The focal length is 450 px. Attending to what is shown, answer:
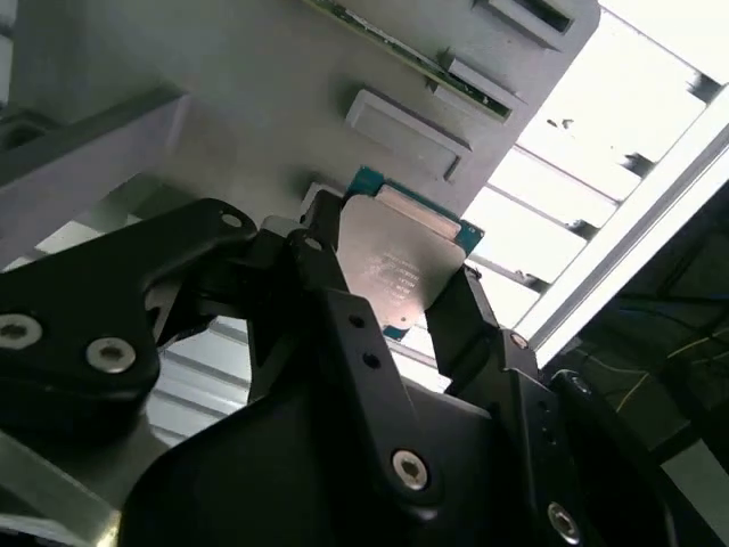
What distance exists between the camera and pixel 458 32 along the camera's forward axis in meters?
0.187

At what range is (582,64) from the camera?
198 millimetres

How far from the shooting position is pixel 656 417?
58.68 inches

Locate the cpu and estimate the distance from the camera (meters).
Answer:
(399,268), 0.145 meters

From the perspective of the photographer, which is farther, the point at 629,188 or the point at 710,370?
the point at 710,370

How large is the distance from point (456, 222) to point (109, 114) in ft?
0.429

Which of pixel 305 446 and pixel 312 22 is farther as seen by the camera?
pixel 312 22

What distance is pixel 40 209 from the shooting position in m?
0.126

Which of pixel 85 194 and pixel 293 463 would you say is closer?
pixel 293 463

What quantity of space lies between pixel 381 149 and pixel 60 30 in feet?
0.490

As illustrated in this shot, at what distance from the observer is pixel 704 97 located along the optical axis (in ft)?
0.667

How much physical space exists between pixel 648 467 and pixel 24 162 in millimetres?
168

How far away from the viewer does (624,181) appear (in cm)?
22.5

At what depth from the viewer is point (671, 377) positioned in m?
1.301

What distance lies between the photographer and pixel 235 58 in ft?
0.645

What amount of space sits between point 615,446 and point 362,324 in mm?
59

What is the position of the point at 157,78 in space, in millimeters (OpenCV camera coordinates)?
(-93, -87, 202)

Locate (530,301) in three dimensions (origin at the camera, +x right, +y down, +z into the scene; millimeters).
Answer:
(99, 18, 265)
